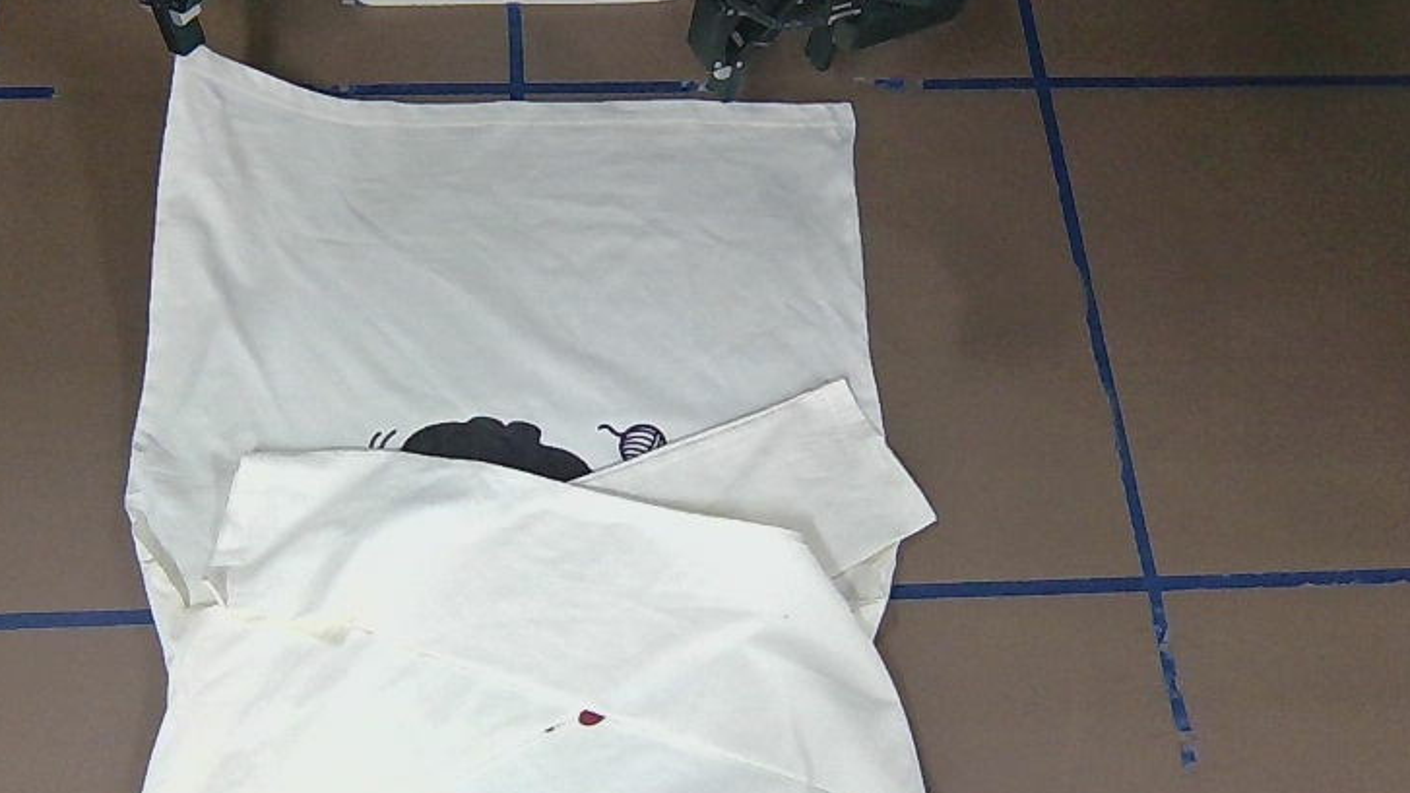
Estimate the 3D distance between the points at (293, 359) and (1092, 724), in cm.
56.0
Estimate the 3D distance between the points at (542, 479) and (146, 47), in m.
0.458
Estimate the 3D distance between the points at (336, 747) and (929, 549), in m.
0.388
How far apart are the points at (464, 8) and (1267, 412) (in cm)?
65.0
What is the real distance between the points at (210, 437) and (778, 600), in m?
0.378
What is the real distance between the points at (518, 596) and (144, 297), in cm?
32.6
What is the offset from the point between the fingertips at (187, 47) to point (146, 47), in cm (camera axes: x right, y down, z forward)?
-6.5, -3.1, 10.9
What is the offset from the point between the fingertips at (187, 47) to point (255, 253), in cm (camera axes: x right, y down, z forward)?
3.9, 13.3, 2.4
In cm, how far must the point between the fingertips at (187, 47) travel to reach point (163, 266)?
14.7
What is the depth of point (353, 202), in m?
0.947
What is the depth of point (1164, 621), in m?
0.849
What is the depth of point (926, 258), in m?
0.957
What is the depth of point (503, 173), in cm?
96.4
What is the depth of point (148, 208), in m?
0.928
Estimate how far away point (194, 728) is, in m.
0.782
